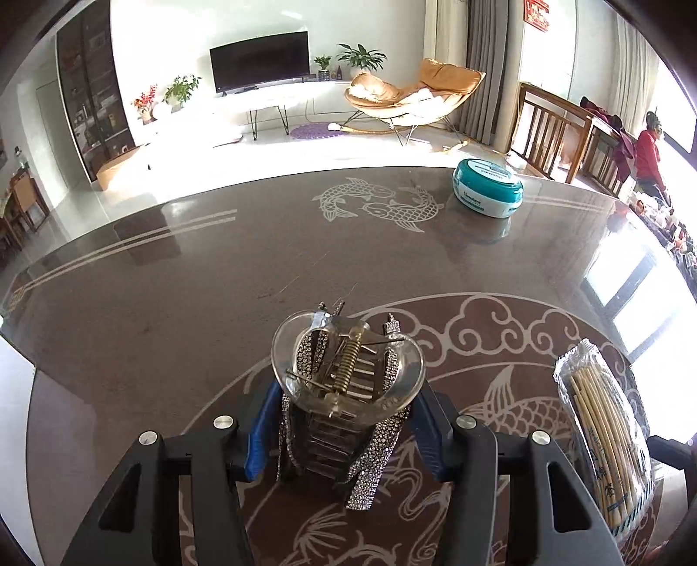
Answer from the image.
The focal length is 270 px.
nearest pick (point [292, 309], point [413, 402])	point [413, 402]
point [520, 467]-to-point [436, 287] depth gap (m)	0.11
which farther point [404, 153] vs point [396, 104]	point [404, 153]
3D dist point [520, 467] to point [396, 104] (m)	1.60
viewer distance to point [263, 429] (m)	0.08
